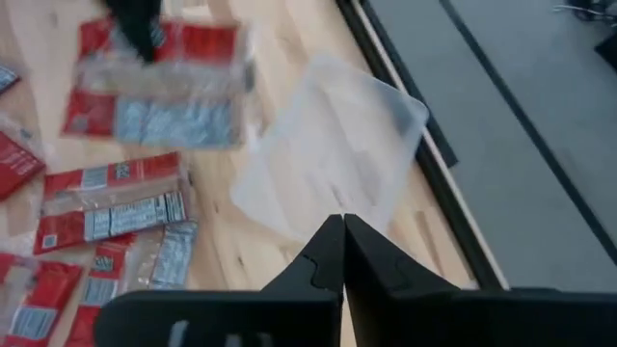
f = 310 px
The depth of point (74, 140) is 41.0 centimetres.
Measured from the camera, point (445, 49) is 185.9 centimetres away.
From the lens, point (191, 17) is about 52.6 centimetres away.
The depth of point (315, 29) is 56.9 centimetres.
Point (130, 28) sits 26.4 centimetres from the camera.
